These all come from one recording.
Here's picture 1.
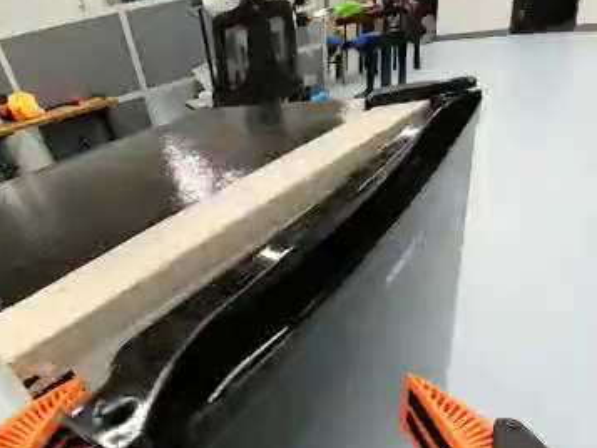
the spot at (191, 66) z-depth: 333cm
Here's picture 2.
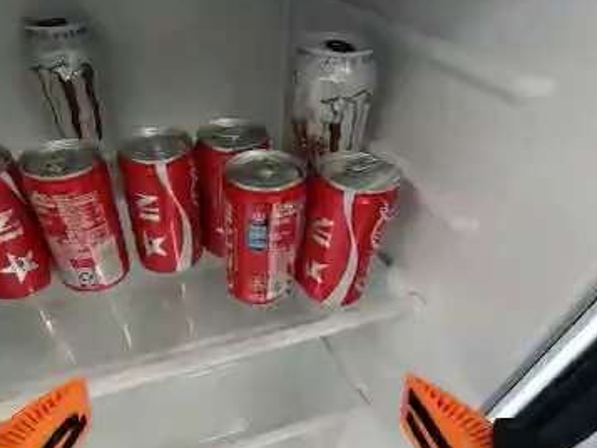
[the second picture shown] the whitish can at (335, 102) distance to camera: 31cm
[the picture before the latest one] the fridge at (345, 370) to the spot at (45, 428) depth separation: 12cm
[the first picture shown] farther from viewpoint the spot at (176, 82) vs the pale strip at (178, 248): The spot at (176, 82)
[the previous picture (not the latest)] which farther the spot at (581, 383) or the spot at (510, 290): The spot at (510, 290)
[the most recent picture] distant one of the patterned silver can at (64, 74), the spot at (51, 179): The patterned silver can at (64, 74)
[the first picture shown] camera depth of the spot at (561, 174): 226cm
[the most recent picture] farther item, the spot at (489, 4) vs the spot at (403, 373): The spot at (403, 373)
